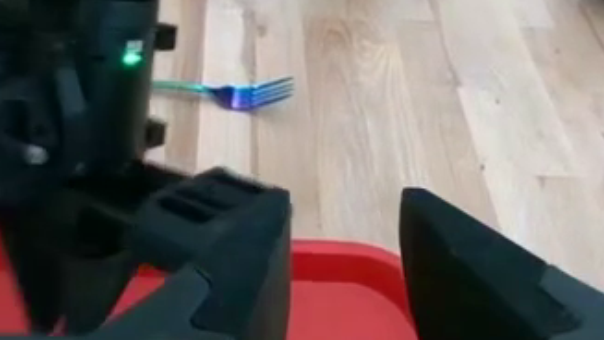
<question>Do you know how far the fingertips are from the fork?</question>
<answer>approx 397 mm</answer>
